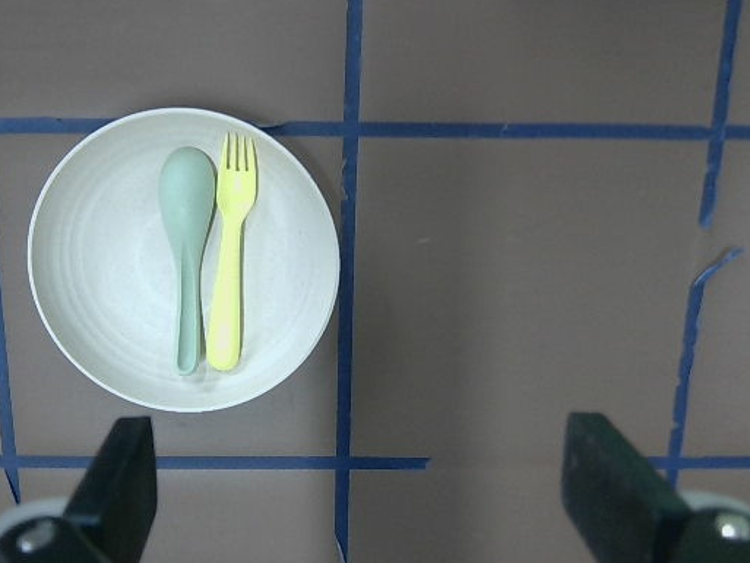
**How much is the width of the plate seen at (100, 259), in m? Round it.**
0.20 m

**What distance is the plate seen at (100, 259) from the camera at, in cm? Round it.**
It's roughly 46 cm from the lens.

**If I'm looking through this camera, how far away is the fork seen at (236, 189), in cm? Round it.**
Depth: 44 cm.

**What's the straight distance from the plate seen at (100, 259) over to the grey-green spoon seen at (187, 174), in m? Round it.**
I'd say 0.08 m.

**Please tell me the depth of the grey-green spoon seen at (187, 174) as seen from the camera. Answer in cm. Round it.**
It's about 44 cm away.

